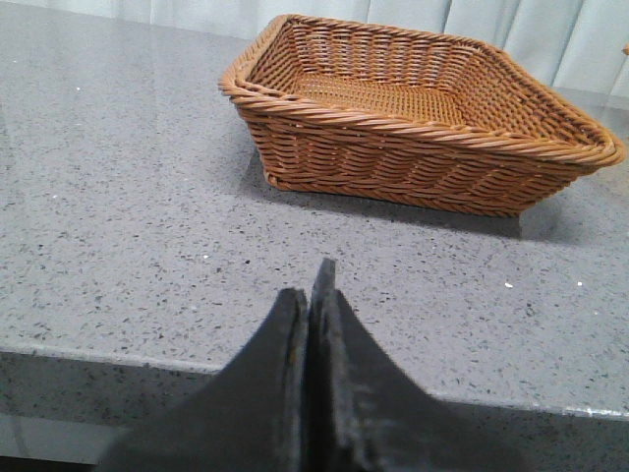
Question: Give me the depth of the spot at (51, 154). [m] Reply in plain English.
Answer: Relative to the camera, the spot at (51, 154) sits at a depth of 0.315 metres.

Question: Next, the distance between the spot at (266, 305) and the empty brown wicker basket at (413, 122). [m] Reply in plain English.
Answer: The actual distance between the spot at (266, 305) and the empty brown wicker basket at (413, 122) is close to 0.126 metres.

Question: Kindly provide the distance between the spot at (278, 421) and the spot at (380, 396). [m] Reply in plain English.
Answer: In the real scene, the spot at (278, 421) and the spot at (380, 396) are separated by 0.016 metres, point to point.

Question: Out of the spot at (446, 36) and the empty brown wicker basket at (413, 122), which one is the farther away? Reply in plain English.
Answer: Seen from the camera, of the spot at (446, 36) and the empty brown wicker basket at (413, 122) the further one is the spot at (446, 36).

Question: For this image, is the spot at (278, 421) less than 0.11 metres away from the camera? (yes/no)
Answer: yes

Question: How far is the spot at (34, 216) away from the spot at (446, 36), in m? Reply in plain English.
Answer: The spot at (446, 36) lies at a distance from the spot at (34, 216) of about 0.466 metres.

